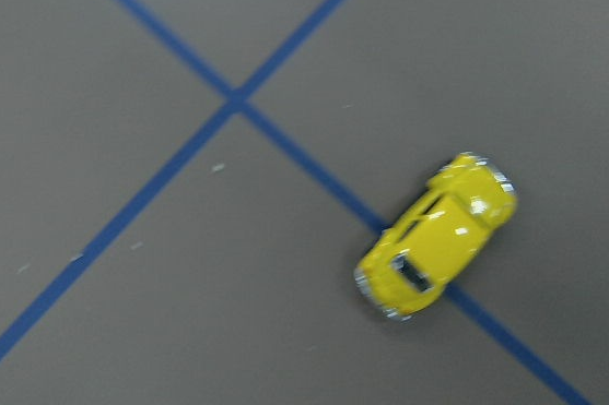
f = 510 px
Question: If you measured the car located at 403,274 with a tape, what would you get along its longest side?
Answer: 0.115 metres.

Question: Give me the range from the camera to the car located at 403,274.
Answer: 0.293 metres.

